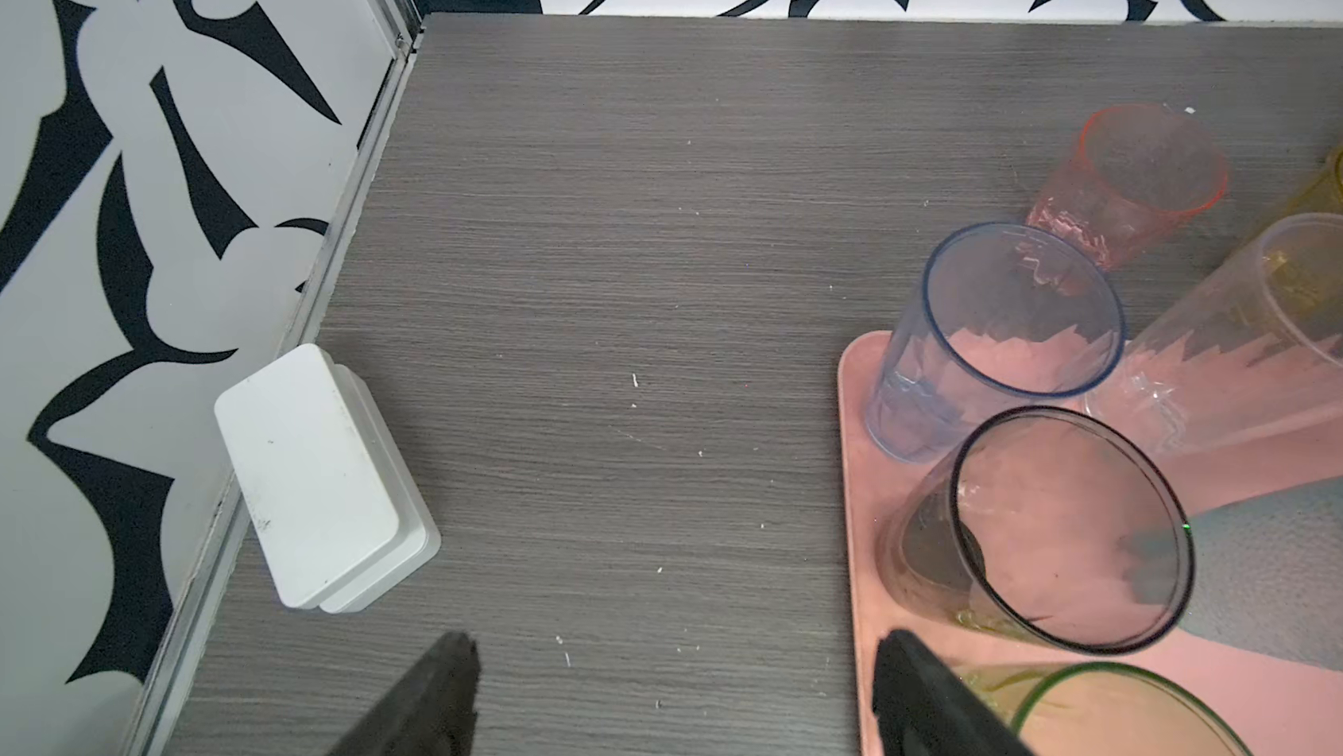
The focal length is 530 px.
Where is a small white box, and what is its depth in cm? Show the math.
Pixel: (346, 531)
Opposite edges: (263, 368), (375, 598)
Span in pixels = sqrt((375 - 263)^2 + (598 - 368)^2) = 256 px
Real span: about 14.9 cm
Distance from the camera = focal length * real span / span in pixels = 530 * 14.9 / 256 = 30.8 cm
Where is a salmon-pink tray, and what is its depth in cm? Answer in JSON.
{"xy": [1274, 693], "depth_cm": 29.1}
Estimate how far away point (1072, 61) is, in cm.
49.6
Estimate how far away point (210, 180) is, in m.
0.385
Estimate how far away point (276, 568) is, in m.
0.282
